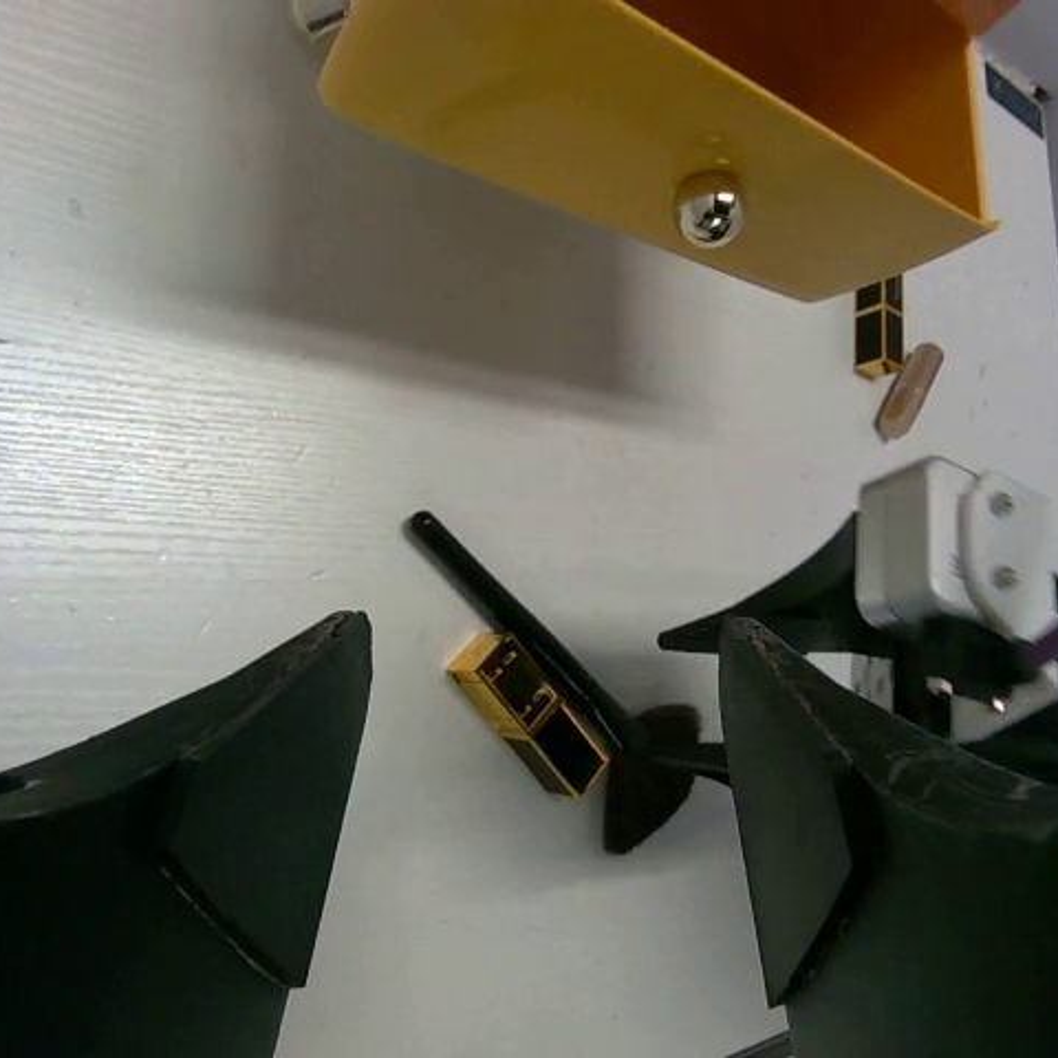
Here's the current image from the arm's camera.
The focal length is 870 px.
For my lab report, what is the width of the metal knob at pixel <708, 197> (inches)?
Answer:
0.8 in
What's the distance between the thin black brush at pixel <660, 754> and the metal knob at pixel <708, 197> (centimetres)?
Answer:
20.5 cm
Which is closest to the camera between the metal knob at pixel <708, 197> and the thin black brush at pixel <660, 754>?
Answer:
The metal knob
